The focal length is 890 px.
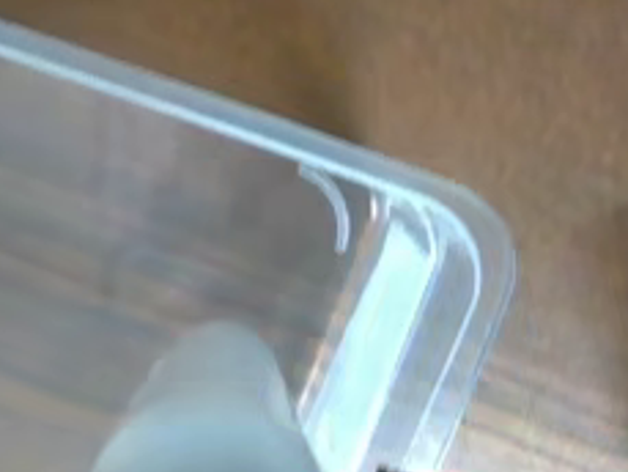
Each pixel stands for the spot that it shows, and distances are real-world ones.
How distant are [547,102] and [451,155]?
0.033 metres

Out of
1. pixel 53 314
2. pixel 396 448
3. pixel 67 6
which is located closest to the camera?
pixel 67 6

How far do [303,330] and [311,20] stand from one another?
0.102 m

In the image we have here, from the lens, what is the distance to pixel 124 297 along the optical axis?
0.971 feet

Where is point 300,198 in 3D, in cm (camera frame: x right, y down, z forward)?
(-0.6, -1.2, 29.5)

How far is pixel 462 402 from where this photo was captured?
31.4 centimetres

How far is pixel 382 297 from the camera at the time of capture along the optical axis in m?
0.304

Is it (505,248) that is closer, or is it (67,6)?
(67,6)

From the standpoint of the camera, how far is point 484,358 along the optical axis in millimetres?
311

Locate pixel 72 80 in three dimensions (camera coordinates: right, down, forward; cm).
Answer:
(-7.8, -5.0, 27.9)

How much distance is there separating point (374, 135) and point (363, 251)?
38mm

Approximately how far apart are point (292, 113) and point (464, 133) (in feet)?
0.181

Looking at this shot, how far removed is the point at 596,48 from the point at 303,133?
0.309ft

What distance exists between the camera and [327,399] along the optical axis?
12.19 inches

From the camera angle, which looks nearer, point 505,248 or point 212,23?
point 212,23

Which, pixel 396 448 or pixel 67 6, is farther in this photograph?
pixel 396 448

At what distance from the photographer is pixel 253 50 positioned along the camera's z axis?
0.284m

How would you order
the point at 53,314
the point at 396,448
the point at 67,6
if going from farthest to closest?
the point at 396,448 > the point at 53,314 > the point at 67,6

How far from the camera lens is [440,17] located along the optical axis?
0.287 meters

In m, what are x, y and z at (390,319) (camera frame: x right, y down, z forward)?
(0.024, 0.028, 0.306)

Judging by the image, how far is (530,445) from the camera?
319 millimetres

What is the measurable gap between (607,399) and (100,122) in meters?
0.192

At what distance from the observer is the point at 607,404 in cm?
31.9
